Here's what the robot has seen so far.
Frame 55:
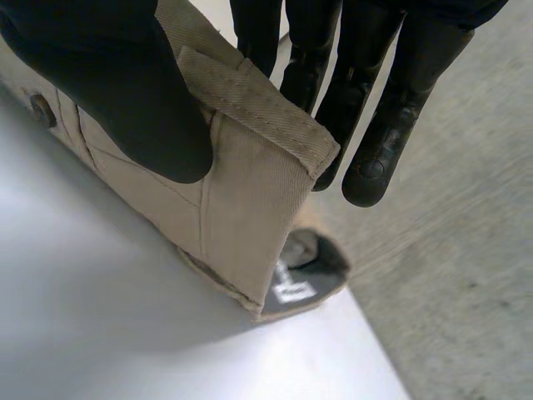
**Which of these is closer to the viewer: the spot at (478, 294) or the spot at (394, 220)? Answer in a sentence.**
That would be the spot at (478, 294).

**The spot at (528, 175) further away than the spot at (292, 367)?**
Yes.

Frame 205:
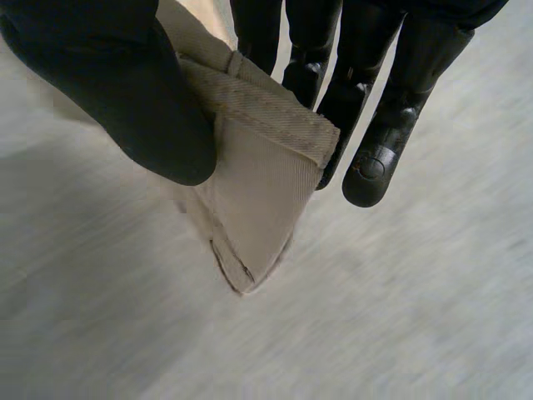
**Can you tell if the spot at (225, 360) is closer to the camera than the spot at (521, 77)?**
Yes.

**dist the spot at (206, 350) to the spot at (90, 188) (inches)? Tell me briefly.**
roughly 13.1 inches

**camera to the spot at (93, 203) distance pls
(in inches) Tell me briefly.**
Close to 22.0 inches.

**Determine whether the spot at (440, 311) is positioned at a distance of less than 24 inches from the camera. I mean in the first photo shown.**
Yes.

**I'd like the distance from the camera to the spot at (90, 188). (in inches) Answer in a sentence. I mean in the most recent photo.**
Its depth is about 22.3 inches.

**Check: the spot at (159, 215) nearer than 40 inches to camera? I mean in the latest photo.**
Yes.

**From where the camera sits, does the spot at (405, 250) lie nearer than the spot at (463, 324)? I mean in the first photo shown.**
No.

